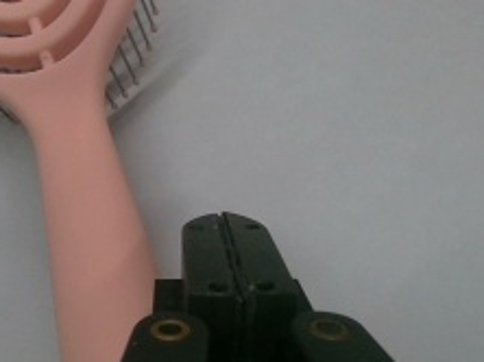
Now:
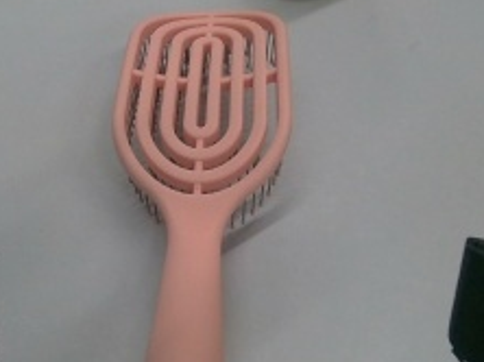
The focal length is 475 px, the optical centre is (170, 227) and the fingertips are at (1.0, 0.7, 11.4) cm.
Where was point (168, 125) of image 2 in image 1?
out of view
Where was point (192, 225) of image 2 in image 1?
[56, 107]
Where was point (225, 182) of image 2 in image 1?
[80, 31]
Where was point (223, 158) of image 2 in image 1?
out of view
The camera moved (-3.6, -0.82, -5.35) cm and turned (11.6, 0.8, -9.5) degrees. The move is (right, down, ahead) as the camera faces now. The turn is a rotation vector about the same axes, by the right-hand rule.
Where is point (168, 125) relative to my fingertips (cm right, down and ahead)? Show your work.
In image 1: out of view, so can't triangulate
Estimated depth ≈ 19.2 cm
Right of the camera = (x − centre x) × depth / focal length = (168 − 170) × 19.2 / 475 = -0.1 cm
Down from the camera = (y − centre y) × depth / focal length = (125 − 227) × 19.2 / 475 = -4.1 cm
Offset = (right, down, depth) − fingertips = (-0.1, -4.1, 19.2) − (1.0, 0.7, 11.4) = (-1.1, -4.8, 7.8) cm
Between the fingers? no
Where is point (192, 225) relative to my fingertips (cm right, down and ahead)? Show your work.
In image 1: (56, 107)
Lens distortion: small
With the camera's turn undone = (56, 107) rotated by (-11.6, -0.8, 9.5) degrees = (66, 188)
Parallax in x = 66 − 192 = -126 px
Pixels from centre = 66 − 170 = -104 px
Depth = (focal length × move right − pixels from centre × move ahead) / parallax = (475 × (-3.6) − (-104) × (-5.35)) / (-126) = (-1710 − 556.4) / (-126) = -2266.4 / (-126) = 18.0 cm
Right of the camera = (x − centre x) × depth / focal length = (192 − 170) × 18.0 / 475 = 0.8 cm
Down from the camera = (y − centre y) × depth / focal length = (225 − 227) × 18.0 / 475 = -0.1 cm
Offset = (right, down, depth) − fingertips = (0.8, -0.1, 18.0) − (1.0, 0.7, 11.4) = (-0.2, -0.8, 6.6) cm
Between the fingers? no
